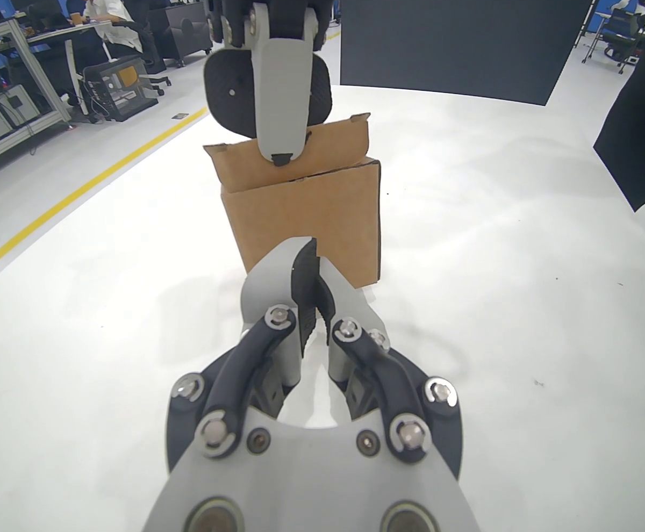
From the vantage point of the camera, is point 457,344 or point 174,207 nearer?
point 457,344

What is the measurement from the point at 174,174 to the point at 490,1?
1.014 meters

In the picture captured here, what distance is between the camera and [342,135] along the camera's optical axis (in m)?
0.132

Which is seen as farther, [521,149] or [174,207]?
[521,149]

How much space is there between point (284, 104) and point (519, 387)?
0.200 metres

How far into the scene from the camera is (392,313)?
18.8 cm

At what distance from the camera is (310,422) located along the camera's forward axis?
0.146m

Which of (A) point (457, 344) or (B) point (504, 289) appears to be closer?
(A) point (457, 344)

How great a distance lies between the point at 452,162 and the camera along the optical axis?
12.32 inches

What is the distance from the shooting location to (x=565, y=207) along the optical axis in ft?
0.830

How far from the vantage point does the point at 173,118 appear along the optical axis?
6.910ft

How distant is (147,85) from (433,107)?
306.5cm

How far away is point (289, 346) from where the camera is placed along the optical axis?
84 mm

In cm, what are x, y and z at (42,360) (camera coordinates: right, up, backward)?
(-21.0, -7.2, -17.1)

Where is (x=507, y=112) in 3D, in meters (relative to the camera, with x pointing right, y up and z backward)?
(0.302, 0.250, -0.404)

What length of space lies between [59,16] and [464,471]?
3.386 metres

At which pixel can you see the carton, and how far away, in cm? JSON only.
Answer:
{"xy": [310, 211], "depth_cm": 14.5}

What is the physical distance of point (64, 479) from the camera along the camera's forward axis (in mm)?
126
